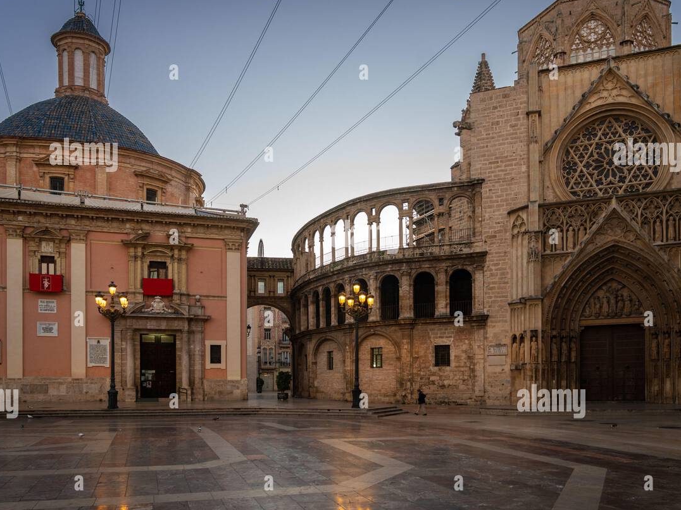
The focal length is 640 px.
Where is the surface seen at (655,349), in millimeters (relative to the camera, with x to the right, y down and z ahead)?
(15255, 4570, 30509)

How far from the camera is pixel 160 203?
37224 mm

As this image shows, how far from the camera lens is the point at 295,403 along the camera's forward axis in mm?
35191

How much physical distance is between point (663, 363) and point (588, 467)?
21239 millimetres

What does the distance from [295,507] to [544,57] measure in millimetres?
38691

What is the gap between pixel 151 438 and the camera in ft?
56.8

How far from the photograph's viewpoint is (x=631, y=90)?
107 ft

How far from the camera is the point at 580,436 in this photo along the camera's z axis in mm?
18145

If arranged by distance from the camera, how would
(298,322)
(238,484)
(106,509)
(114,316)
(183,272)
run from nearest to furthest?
(106,509) → (238,484) → (114,316) → (183,272) → (298,322)

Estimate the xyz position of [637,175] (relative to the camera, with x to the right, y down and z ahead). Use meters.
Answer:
(15.33, -4.12, 32.75)

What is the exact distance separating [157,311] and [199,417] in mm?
9020

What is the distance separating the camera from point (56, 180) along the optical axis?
123 feet

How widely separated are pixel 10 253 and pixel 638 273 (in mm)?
30548

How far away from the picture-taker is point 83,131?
130 feet

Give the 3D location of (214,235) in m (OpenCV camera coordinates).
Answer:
(-6.79, -1.05, 35.09)

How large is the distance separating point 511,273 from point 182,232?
58.2 feet

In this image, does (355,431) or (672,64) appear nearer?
(355,431)

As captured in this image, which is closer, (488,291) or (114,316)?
(114,316)

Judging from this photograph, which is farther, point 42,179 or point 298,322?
point 298,322

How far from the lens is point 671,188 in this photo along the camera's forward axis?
30.6 meters

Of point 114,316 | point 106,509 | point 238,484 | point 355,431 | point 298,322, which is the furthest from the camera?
point 298,322

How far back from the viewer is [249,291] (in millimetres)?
51200

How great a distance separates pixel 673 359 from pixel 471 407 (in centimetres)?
1006
